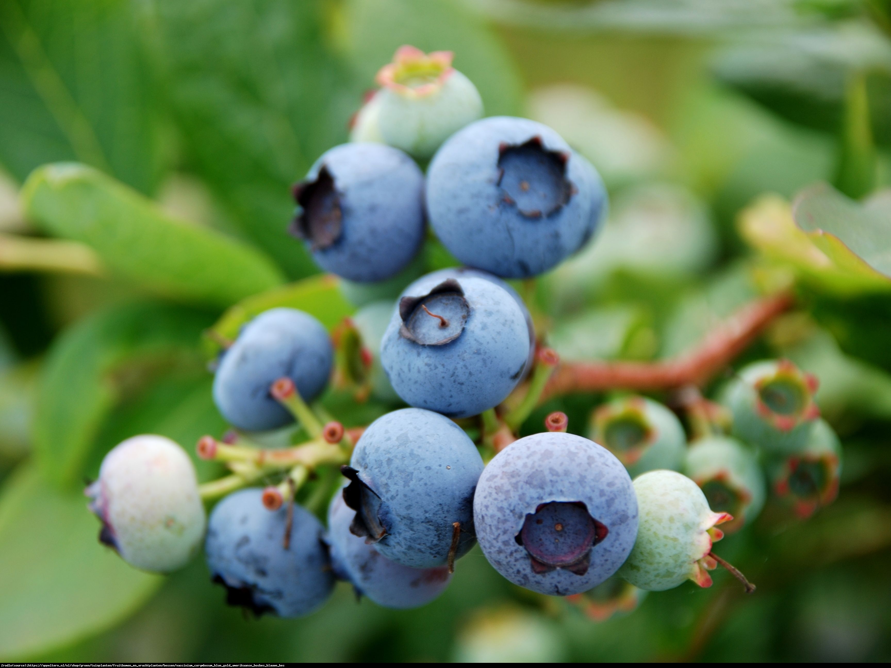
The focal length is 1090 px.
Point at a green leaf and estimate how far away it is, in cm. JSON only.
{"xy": [144, 238], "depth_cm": 13.4}
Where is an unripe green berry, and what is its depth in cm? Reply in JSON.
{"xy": [150, 503], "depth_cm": 10.5}
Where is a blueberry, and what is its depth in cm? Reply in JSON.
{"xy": [512, 197], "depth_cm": 10.8}
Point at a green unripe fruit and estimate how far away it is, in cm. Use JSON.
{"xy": [672, 533], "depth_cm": 9.4}
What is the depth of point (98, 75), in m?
0.16
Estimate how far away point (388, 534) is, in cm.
9.5
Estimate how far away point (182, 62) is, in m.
0.15
